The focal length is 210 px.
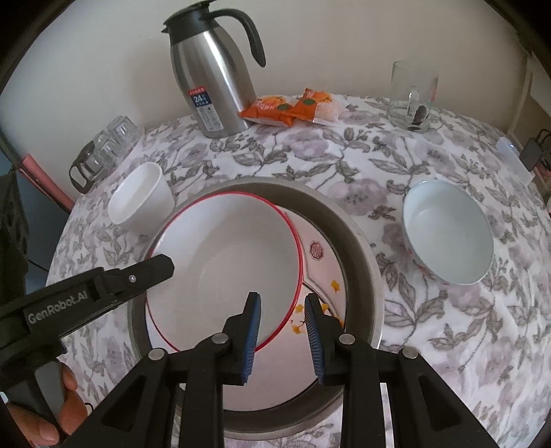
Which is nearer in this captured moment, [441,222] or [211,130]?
[441,222]

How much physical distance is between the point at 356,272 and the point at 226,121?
33.2cm

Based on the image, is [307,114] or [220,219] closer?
[220,219]

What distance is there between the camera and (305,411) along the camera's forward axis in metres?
0.110

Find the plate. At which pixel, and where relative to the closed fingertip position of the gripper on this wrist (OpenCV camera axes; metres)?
(320,272), offset (0.032, -0.013, 0.035)

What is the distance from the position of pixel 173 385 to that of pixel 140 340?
0.131m

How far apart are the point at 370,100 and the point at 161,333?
19.54 inches

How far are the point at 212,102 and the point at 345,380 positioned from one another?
1.263 feet

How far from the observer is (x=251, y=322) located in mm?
92

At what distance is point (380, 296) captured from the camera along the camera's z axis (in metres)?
0.133

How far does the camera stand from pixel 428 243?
0.188 m

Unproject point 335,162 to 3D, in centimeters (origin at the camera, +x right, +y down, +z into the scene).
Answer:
(7.8, -11.1, 27.2)

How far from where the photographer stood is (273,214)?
0.139 m

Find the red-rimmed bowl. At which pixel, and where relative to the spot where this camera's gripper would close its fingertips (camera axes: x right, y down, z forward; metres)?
[227,268], offset (-0.045, -0.015, 0.046)

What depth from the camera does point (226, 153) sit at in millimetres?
329

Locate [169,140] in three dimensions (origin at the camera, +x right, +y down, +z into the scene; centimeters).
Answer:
(-26.1, -24.4, 41.1)

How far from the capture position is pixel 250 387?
127 millimetres

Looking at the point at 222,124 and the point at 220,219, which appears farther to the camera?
the point at 222,124

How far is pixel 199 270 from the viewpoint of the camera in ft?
0.561
